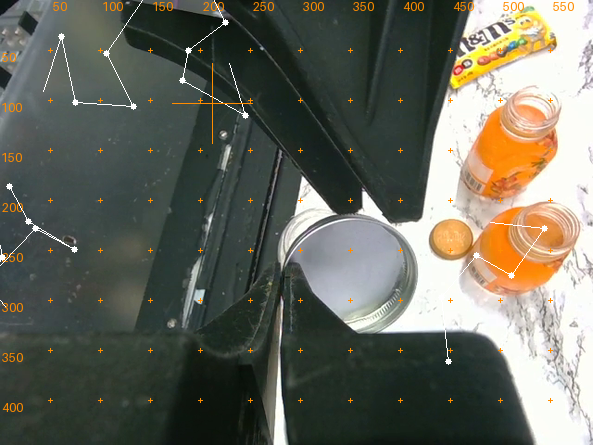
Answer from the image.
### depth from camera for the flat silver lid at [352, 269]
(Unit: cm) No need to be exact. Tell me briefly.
About 15 cm.

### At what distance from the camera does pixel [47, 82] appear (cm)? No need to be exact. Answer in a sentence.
It's 59 cm away.

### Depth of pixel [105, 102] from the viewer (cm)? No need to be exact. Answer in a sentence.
It's about 55 cm away.

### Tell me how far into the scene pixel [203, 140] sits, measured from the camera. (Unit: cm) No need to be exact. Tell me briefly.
Depth: 48 cm.

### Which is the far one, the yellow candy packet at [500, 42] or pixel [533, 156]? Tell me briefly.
The yellow candy packet at [500, 42], by depth.

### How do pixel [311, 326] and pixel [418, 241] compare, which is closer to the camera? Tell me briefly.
Closer: pixel [311, 326]

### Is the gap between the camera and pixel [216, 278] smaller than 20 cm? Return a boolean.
False

